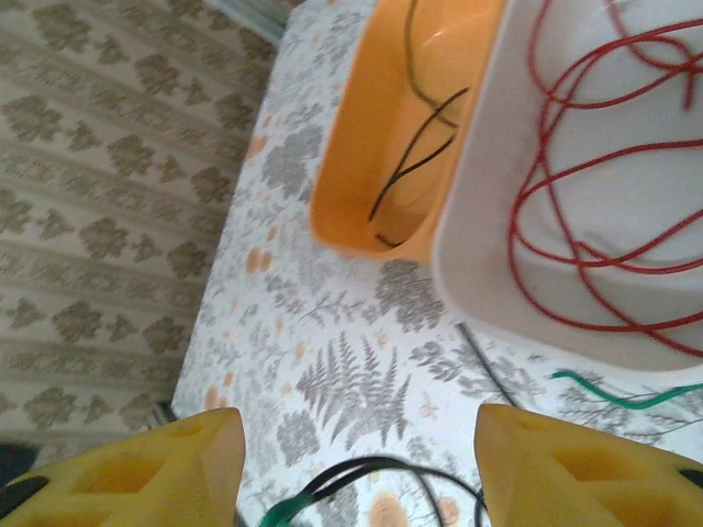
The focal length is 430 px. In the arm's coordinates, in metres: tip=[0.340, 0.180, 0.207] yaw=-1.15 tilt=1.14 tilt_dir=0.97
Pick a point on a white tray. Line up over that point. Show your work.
White tray: at (635, 197)
Where the gripper would land: (651, 445)
Offset right in the image ≈ 0.029 m (as if seen from straight overhead; perspective puts the point's pixel left of the landing spot)
Offset up in the image ≈ 0.127 m
Image right, in the arm's axes = (cos(yaw), sin(yaw)) = (cos(-1.15), sin(-1.15)) = (0.408, -0.913)
Image up, in the arm's axes = (-sin(yaw), cos(yaw)) = (0.913, 0.408)
Move = offset right × image right + offset up × image up = 0.029 × (0.408, -0.913) + 0.127 × (0.913, 0.408) = (0.128, 0.025) m
Target = tip + move = (0.340, 0.180) + (0.128, 0.025) = (0.468, 0.205) m
Length of the move = √(0.128² + 0.025²) = 0.130 m
Lined up before moving (within 0.02 m)? 0.130 ≥ 0.02, so no
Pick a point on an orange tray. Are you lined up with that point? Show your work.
Orange tray: at (381, 114)
Where the gripper would land: (651, 445)
Offset right in the image ≈ -0.135 m
Offset up in the image ≈ 0.297 m
Image right, in the arm's axes = (cos(yaw), sin(yaw)) = (cos(-1.15), sin(-1.15)) = (0.408, -0.913)
Image up, in the arm's axes = (-sin(yaw), cos(yaw)) = (0.913, 0.408)
Move = offset right × image right + offset up × image up = -0.135 × (0.408, -0.913) + 0.297 × (0.913, 0.408) = (0.216, 0.244) m
Target = tip + move = (0.340, 0.180) + (0.216, 0.244) = (0.556, 0.424) m
Length of the move = √(0.216² + 0.244²) = 0.326 m
Lined up (within 0.02 m)? 0.326 ≥ 0.02, so no
